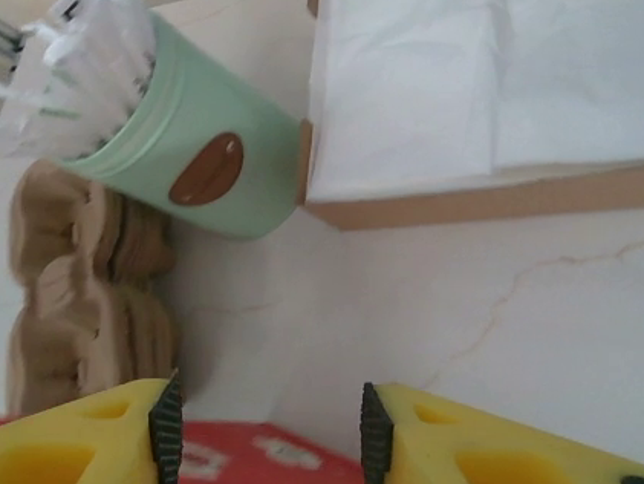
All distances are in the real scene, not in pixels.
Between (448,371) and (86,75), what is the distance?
24.5cm

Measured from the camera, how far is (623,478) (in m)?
0.069

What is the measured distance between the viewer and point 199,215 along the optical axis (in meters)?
0.393

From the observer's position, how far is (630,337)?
0.307 metres

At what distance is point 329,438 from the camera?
37.1 centimetres

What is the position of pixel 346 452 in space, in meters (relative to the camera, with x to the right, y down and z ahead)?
(0.013, 0.122, 0.363)

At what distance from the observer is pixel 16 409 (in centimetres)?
38.9

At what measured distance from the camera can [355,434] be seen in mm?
363

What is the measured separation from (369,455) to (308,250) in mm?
319

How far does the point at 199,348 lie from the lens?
0.439m

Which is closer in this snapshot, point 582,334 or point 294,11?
point 582,334

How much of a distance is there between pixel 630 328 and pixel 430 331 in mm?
100

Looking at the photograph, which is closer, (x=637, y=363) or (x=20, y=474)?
(x=20, y=474)

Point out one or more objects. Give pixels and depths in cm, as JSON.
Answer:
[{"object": "mint-green cup", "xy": [182, 156], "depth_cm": 33.9}, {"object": "napkin tray", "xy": [514, 192], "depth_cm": 31.2}]

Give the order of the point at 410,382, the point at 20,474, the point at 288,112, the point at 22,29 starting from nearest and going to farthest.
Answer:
the point at 20,474 < the point at 410,382 < the point at 288,112 < the point at 22,29

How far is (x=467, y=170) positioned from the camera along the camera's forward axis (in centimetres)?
31.8

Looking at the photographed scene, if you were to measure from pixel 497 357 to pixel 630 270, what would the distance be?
0.079m

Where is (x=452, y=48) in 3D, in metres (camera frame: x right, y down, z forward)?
(0.075, -0.112, 0.347)
